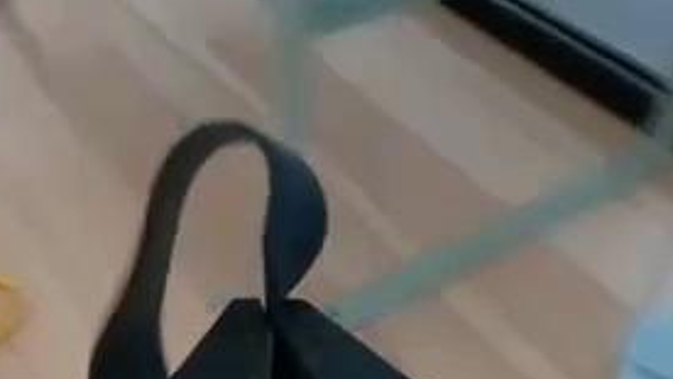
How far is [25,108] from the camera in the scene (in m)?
0.389

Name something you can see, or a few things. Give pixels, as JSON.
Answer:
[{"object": "black rubber band", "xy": [201, 243]}]

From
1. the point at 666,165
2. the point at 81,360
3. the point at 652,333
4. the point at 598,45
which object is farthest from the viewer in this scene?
the point at 598,45

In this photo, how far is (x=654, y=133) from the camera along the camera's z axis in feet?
1.306

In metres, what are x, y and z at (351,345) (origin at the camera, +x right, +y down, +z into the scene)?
(0.001, 0.017, 0.089)

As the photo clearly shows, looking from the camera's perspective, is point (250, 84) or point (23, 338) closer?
point (23, 338)

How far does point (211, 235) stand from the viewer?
339 millimetres

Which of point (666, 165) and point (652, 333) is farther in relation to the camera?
point (666, 165)

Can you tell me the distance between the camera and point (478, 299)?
1.089 ft

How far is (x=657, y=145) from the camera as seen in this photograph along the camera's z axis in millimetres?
398

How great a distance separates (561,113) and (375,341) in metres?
0.182

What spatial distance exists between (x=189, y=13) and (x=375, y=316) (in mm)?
238

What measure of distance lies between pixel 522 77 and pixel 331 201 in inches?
5.90

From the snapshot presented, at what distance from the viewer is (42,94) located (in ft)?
1.308

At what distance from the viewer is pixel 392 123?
41.0cm

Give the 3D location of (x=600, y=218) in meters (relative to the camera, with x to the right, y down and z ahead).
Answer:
(0.114, 0.013, 0.377)

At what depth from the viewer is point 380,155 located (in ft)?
1.282

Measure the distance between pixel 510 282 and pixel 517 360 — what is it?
39mm
